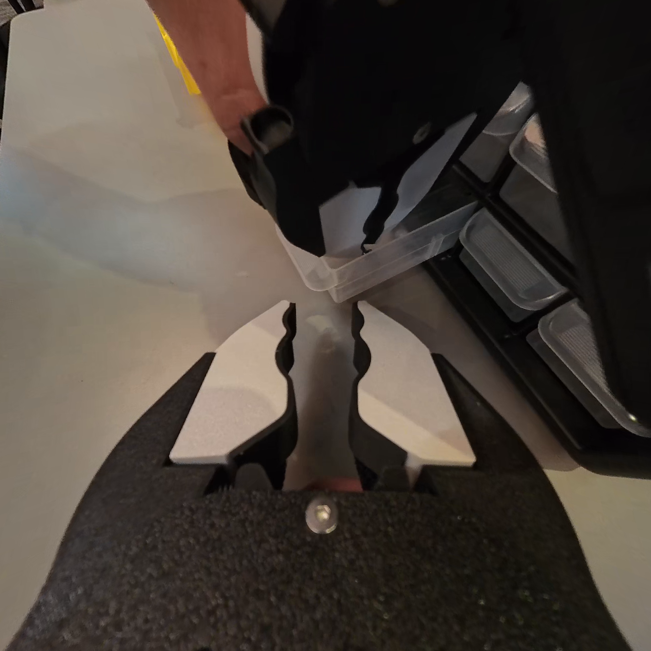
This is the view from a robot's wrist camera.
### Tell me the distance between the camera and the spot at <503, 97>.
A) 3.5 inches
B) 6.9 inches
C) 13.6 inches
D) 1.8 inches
A)

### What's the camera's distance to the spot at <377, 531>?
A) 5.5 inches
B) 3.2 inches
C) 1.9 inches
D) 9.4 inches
C)

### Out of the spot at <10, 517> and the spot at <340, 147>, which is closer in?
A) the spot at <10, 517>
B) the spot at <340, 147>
B)

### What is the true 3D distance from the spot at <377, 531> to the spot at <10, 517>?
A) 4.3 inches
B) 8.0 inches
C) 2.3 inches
B)

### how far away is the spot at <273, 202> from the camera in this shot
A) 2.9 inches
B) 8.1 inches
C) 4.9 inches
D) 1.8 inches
A)

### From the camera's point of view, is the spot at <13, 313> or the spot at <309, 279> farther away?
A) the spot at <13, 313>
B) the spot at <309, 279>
A)

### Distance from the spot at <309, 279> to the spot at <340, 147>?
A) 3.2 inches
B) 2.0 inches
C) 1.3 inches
A)

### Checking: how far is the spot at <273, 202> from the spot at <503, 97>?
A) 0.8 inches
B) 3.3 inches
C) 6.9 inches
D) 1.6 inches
B)

